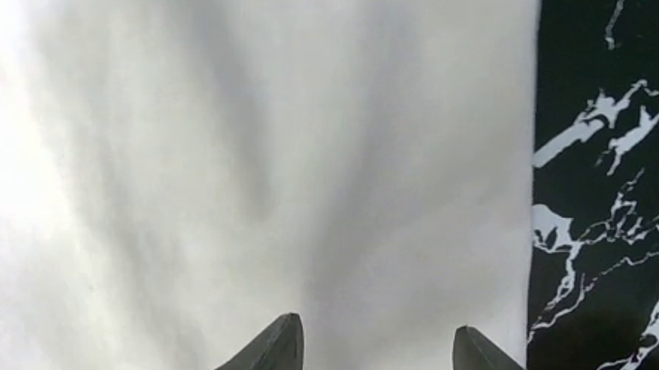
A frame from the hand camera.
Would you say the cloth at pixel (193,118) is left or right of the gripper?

left

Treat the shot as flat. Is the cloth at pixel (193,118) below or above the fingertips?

above

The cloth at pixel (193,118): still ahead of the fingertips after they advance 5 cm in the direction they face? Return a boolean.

false

